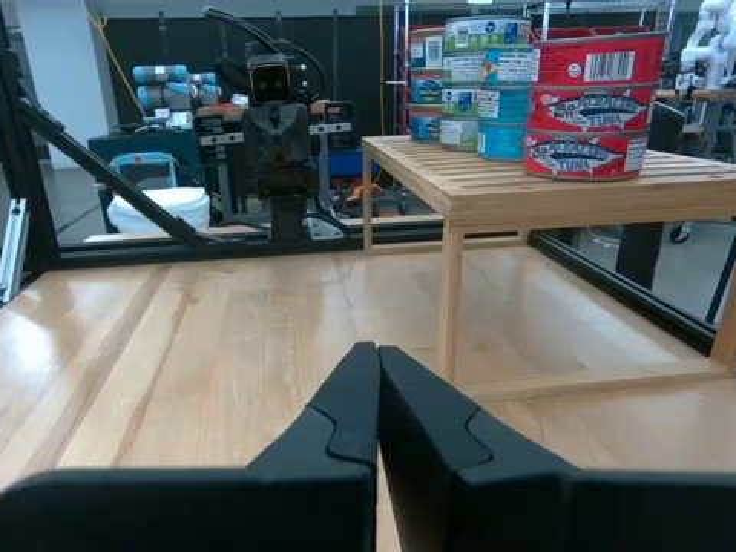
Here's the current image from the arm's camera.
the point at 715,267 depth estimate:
2758 mm
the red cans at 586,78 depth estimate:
340 mm
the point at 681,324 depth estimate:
499 mm
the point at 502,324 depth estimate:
530 mm
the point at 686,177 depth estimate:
379 mm
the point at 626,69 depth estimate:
334 mm
